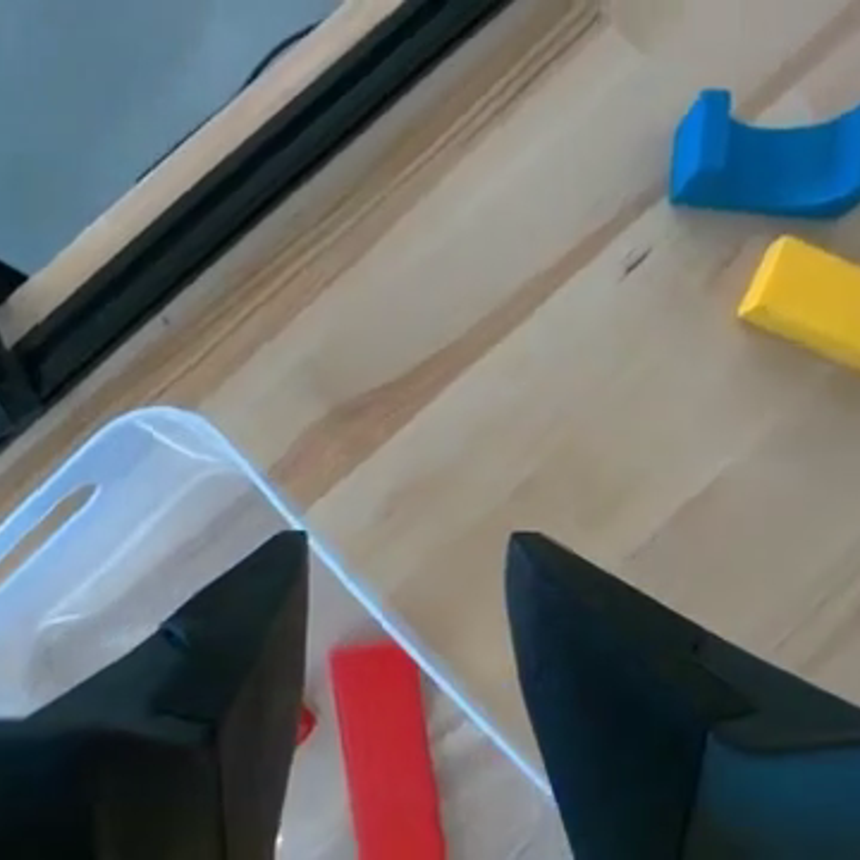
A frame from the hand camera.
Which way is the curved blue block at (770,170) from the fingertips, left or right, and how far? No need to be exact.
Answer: That's 14 cm right.
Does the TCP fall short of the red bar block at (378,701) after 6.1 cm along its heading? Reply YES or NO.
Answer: YES
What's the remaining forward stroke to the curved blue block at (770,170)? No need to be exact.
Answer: About 19 cm.
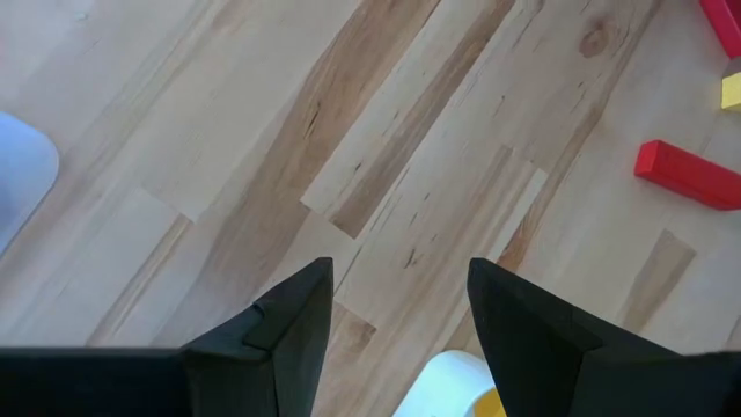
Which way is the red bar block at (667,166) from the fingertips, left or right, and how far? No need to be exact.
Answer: That's 20 cm right.
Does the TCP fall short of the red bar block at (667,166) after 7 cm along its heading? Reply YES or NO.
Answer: YES
